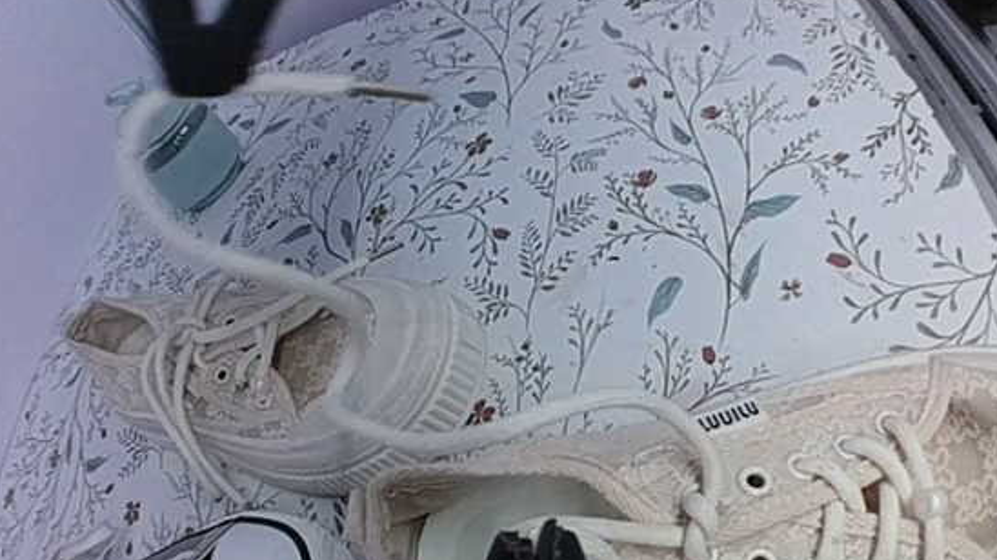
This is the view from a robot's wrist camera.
(1) At what distance from the camera does the knot at (699, 559) appear in cm? Number only.
Solution: 13.4
(2) In the wrist cam, what up/down offset separates the end effector's pointing axis from the knot at (699, 559) in cm? Number only. Use signs: + is up.
Solution: -4.0
(3) distance left right from fingers to the knot at (699, 559) in cm? Number only. Use signs: + is right.
Solution: 4.0
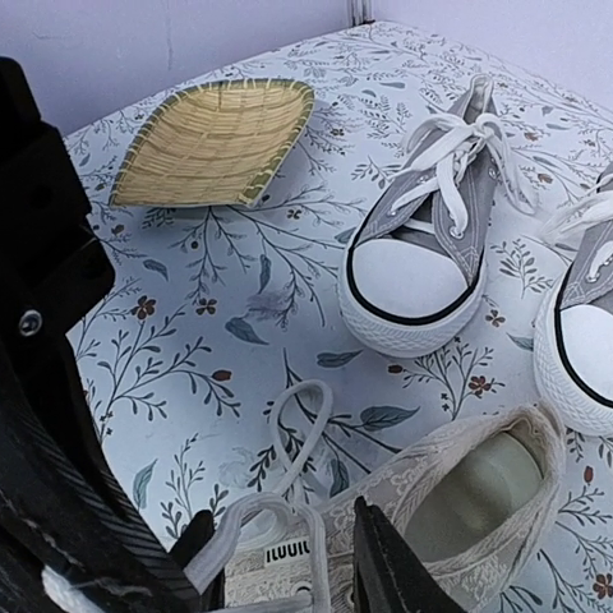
(4) At what distance from the camera does the woven tray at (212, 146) appear in cm? Number only.
Solution: 40.0
(5) In the wrist cam, what up/down offset separates the end effector's pointing axis from the woven tray in cm? Number only. Use signs: + is up.
Solution: 5.5
(6) distance left right from fingers to the shoe at (414, 271) in cm? Number only. Use signs: + is right.
Solution: 7.0
